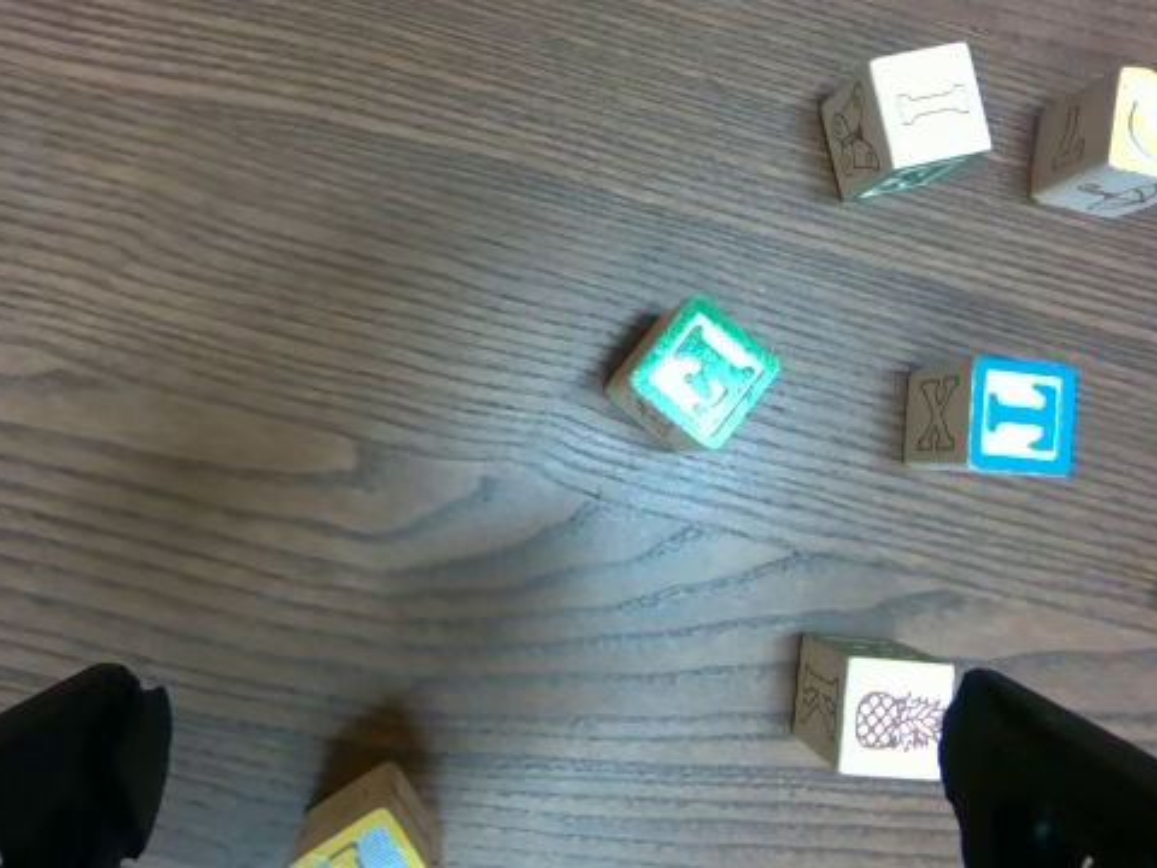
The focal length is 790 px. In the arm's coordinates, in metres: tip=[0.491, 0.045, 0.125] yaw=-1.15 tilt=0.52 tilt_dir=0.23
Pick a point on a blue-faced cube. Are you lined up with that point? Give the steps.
Blue-faced cube: at (989, 406)
Going straight down, the gripper lands at: (475, 579)
Error right in the picture ≈ 0.136 m
Error up in the picture ≈ 0.049 m
Picture right, in the arm's axes = (cos(yaw), sin(yaw)) = (cos(-1.15), sin(-1.15)) = (0.408, -0.913)
Picture up, in the arm's axes = (-sin(yaw), cos(yaw)) = (0.913, 0.408)
Move = error right · picture right + error up · picture up = 0.136 · (0.408, -0.913) + 0.049 · (0.913, 0.408) = (0.100, -0.104) m
New position = tip + move = (0.491, 0.045) + (0.100, -0.104) = (0.591, -0.059) m
Length of the move = √(0.100² + (-0.104)²) = 0.144 m
Lined up (within 0.02 m)? 0.144 ≥ 0.02, so no
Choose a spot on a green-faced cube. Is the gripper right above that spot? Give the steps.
Green-faced cube: at (695, 377)
Going straight down, the gripper lands at: (475, 579)
Error right in the picture ≈ 0.054 m
Error up in the picture ≈ 0.055 m
Picture right, in the arm's axes = (cos(yaw), sin(yaw)) = (cos(-1.15), sin(-1.15)) = (0.408, -0.913)
Picture up, in the arm's axes = (-sin(yaw), cos(yaw)) = (0.913, 0.408)
Move = error right · picture right + error up · picture up = 0.054 · (0.408, -0.913) + 0.055 · (0.913, 0.408) = (0.072, -0.027) m
New position = tip + move = (0.491, 0.045) + (0.072, -0.027) = (0.563, 0.018) m
Length of the move = √(0.072² + (-0.027)²) = 0.077 m
Lined up (within 0.02 m)? 0.077 ≥ 0.02, so no
